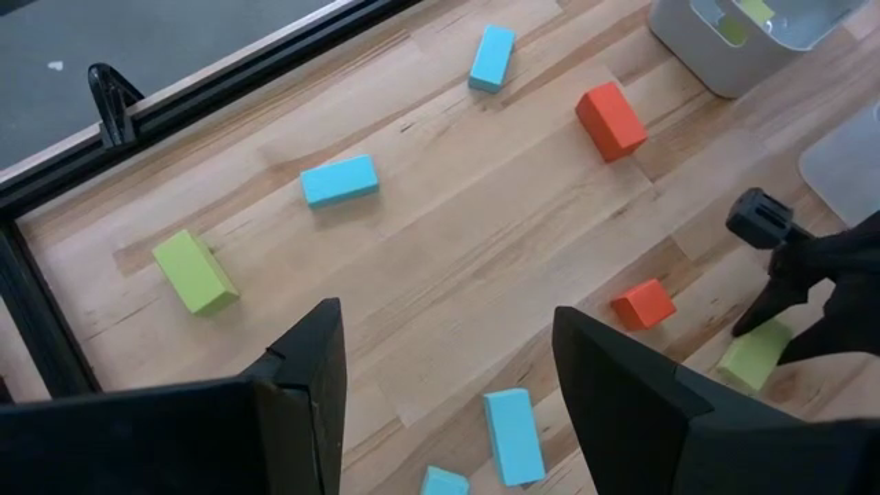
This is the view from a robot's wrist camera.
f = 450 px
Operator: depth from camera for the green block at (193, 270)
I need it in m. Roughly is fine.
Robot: 0.33
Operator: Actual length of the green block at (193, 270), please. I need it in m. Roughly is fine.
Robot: 0.07
